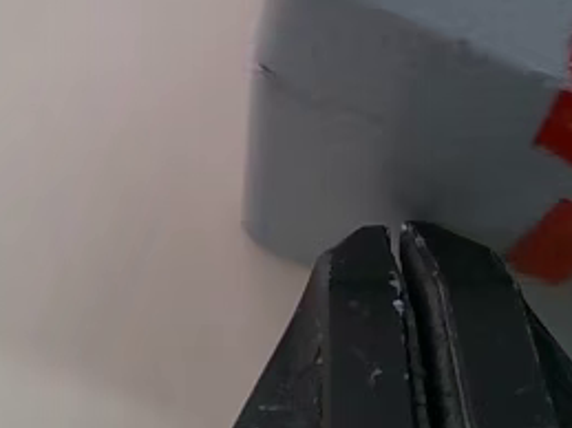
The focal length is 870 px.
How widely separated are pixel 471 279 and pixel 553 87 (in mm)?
19

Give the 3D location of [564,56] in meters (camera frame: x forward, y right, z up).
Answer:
(0.070, 0.023, 0.013)

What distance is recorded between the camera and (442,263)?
0.262 ft

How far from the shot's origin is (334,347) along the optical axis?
0.229 feet

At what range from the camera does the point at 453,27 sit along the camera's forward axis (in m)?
0.070

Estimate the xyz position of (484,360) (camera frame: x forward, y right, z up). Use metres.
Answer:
(0.067, 0.015, -0.011)

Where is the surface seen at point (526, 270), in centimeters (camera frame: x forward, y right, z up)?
(9.3, 2.6, -0.6)

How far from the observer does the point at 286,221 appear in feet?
0.354

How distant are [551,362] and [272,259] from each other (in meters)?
0.063

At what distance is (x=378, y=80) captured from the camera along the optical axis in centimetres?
7.7

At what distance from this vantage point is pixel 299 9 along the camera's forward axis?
7.5 cm

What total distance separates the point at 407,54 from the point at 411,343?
0.080 feet

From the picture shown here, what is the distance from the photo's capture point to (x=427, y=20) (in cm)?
7.0

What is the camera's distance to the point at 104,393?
11.8 cm

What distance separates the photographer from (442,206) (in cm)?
8.9
